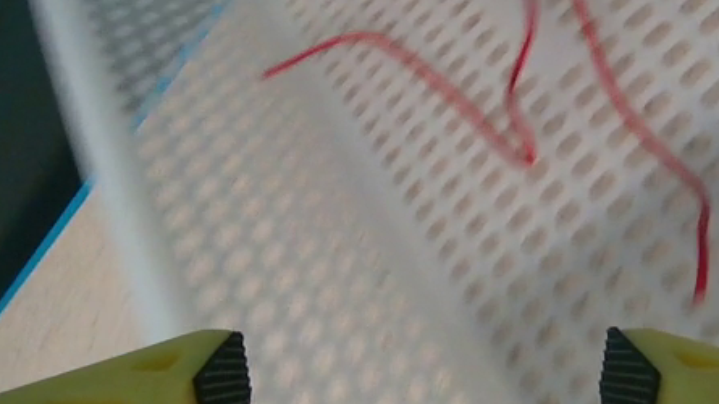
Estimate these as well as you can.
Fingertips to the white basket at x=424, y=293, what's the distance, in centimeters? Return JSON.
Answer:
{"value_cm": 17.0}
